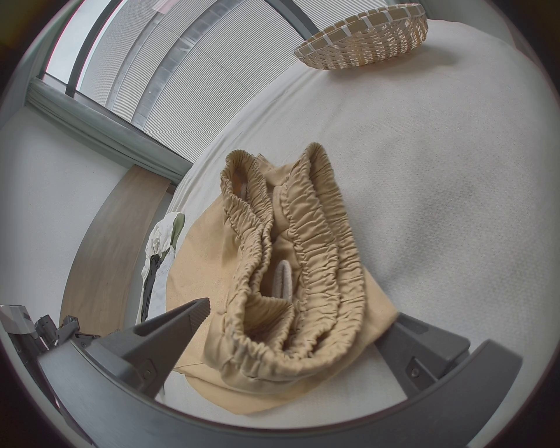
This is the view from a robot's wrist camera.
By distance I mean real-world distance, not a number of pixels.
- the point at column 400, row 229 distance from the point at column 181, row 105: 55 inches.
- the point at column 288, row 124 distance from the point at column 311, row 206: 8 inches.
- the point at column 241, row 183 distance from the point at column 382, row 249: 4 inches.
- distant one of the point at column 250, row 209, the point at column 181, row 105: The point at column 181, row 105.
